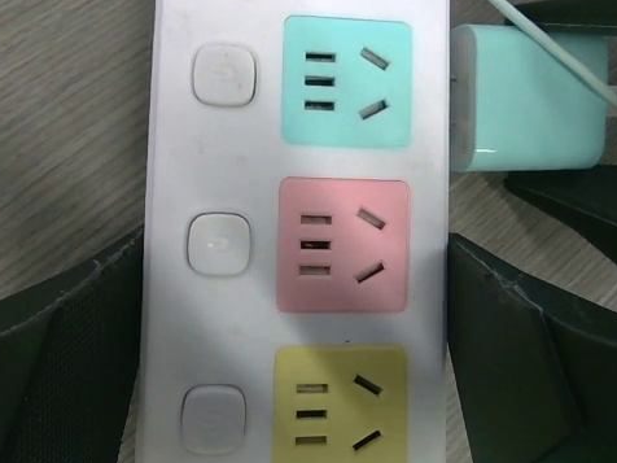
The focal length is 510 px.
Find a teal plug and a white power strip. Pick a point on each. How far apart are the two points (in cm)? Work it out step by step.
Teal plug: pixel (532, 99), depth ~ 13.8 cm
White power strip: pixel (233, 151), depth ~ 12.5 cm
Difference across the image ~ 8.0 cm
Depth difference = 13.8 - 12.5 = 1.3 cm
Straight-line distance = sqrt(difference across the image**2 + depth difference**2) = sqrt(8.0**2 + 1.3**2) = 8.1 cm
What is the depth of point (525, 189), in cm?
15.7
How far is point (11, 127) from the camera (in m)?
0.147
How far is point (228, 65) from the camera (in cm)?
12.5
